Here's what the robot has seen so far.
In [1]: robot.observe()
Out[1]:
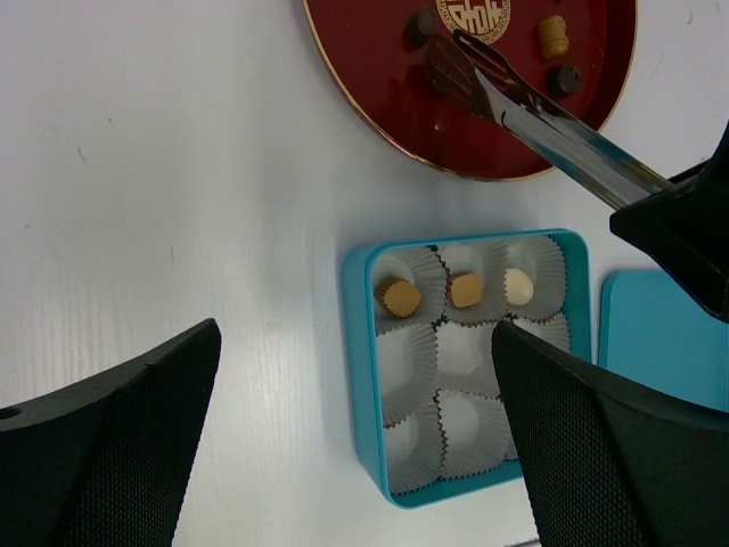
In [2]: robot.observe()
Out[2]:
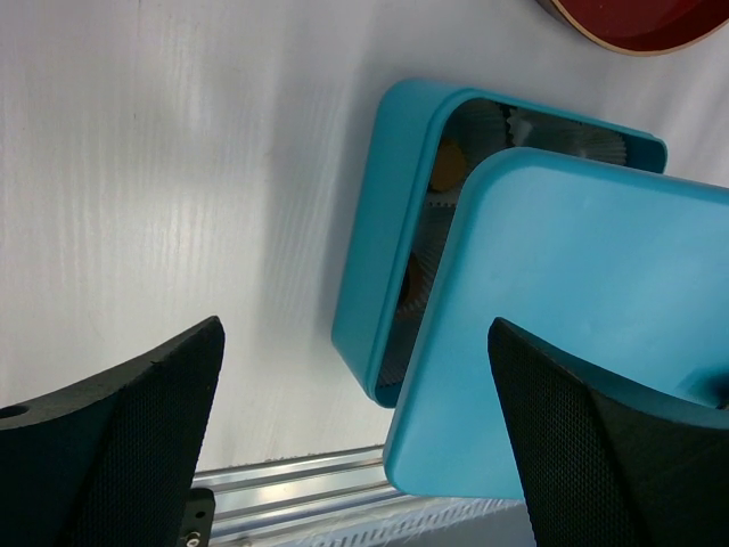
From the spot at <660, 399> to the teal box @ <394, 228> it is 160 mm.
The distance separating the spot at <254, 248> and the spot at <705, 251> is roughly 215 mm.
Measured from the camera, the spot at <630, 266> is 182 mm away.
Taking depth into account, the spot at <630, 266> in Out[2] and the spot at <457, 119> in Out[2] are 123 mm apart.
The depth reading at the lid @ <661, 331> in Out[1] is 445 mm.
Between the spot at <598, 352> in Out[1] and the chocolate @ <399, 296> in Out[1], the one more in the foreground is the chocolate @ <399, 296> in Out[1].
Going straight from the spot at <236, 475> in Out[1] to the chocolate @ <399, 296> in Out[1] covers 175 mm.
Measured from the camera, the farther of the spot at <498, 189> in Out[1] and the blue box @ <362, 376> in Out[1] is the spot at <498, 189> in Out[1].
